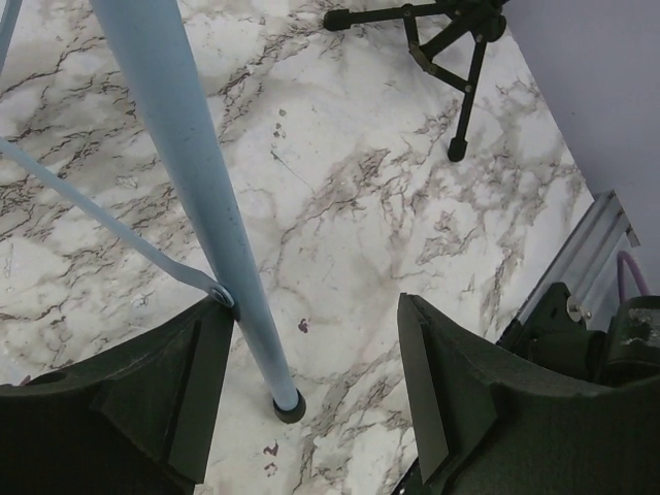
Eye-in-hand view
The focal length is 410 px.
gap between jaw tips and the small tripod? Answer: 0.292 m
